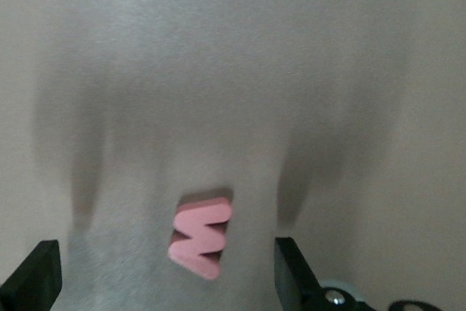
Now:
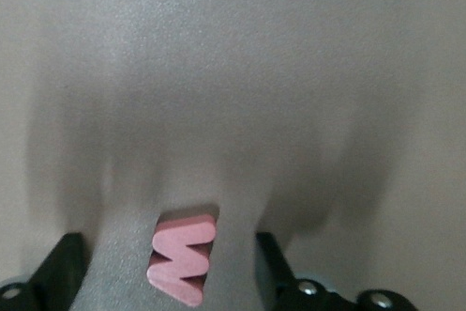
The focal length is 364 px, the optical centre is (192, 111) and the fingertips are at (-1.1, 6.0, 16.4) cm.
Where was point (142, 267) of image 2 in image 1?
[165, 244]
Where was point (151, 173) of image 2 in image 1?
[171, 160]
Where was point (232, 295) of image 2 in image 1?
[245, 270]
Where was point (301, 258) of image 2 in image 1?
[307, 237]
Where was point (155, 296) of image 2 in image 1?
[175, 271]
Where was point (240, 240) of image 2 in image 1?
[253, 220]
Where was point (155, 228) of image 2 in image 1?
[176, 210]
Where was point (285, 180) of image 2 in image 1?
[293, 166]
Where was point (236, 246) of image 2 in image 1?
[249, 226]
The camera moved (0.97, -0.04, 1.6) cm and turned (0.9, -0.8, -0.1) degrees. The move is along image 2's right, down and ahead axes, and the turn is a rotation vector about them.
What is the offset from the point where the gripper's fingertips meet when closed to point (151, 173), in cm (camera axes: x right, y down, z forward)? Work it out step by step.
Match in image 1: (171, 160)
Lens distortion: small
Without the rotation = (171, 160) rotated by (-0.9, 0.8, 0.1) degrees = (176, 166)
Disparity in x = 176 − 151 = 25 px
Pixels from centre = 176 − 192 = -16 px
Depth = (focal length × move right − pixels from centre × move ahead) / disparity = (364 × 0.97 − (-16) × 1.6) / 25 = (353.08 − (-25.6)) / 25 = 378.68 / 25 = 15.1 cm
Right of the camera = (x − centre x) × depth / focal length = (151 − 192) × 15.1 / 364 = -1.7 cm
Down from the camera = (y − centre y) × depth / focal length = (173 − 111) × 15.1 / 364 = 2.6 cm
From the fingertips = (right, down, depth) − fingertips = (-1.7, 2.6, 15.1) − (-1.1, 6.0, 16.4) = (-0.6, -3.4, -1.3) cm
Between the fingers? no
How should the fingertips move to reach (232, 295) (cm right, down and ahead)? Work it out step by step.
Match in image 1: (245, 270)
Lens distortion: small
Without the rotation = (245, 270) rotated by (-0.9, 0.8, 0.1) degrees = (250, 277)
Disparity in x = 250 − 232 = 18 px
Pixels from centre = 250 − 192 = 58 px
Depth = (focal length × move right − pixels from centre × move ahead) / disparity = (364 × 0.97 − 58 × 1.6) / 18 = (353.08 − 92.8) / 18 = 260.28 / 18 = 14.5 cm
Right of the camera = (x − centre x) × depth / focal length = (232 − 192) × 14.5 / 364 = 1.6 cm
Down from the camera = (y − centre y) × depth / focal length = (295 − 111) × 14.5 / 364 = 7.3 cm
From the fingertips = (right, down, depth) − fingertips = (1.6, 7.3, 14.5) − (-1.1, 6.0, 16.4) = (2.7, 1.3, -1.9) cm
Between the fingers? maybe
